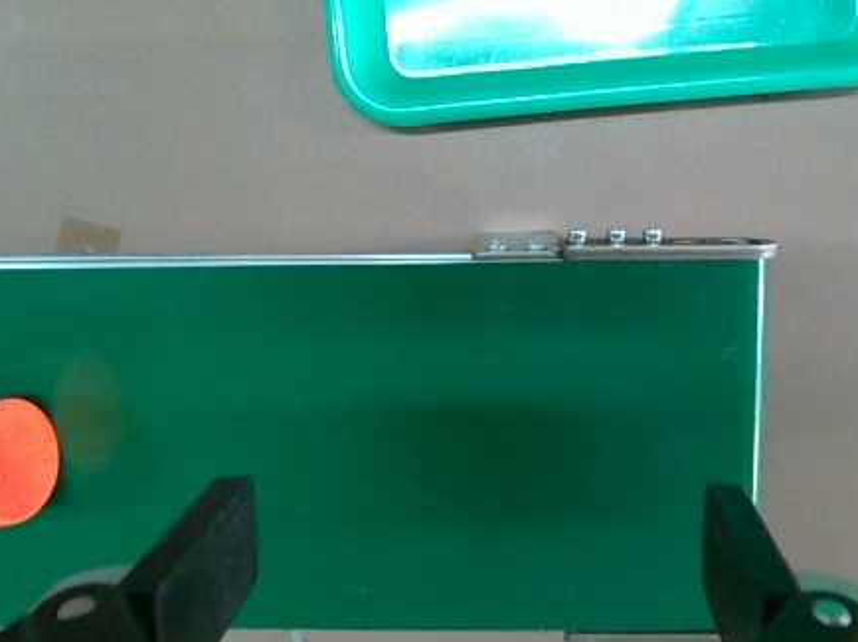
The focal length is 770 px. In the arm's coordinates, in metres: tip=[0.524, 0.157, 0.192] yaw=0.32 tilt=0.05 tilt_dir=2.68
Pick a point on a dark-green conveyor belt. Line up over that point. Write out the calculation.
Dark-green conveyor belt: at (394, 419)
Going straight down, the gripper lands at: (517, 355)
Gap right in the picture ≈ -0.048 m
Gap up in the picture ≈ -0.025 m
Picture right, in the arm's axes = (cos(yaw), sin(yaw)) = (cos(0.32), sin(0.32)) = (0.949, 0.315)
Picture up, in the arm's axes = (-sin(yaw), cos(yaw)) = (-0.315, 0.949)
Move = gap right × picture right + gap up × picture up = -0.048 × (0.949, 0.315) + (-0.025) × (-0.315, 0.949) = (-0.038, -0.039) m
New position = tip + move = (0.524, 0.157) + (-0.038, -0.039) = (0.486, 0.118) m
Distance to move = √((-0.038)² + (-0.039)²) = 0.054 m
Lined up to begin with (within 0.02 m)? 0.054 ≥ 0.02, so no
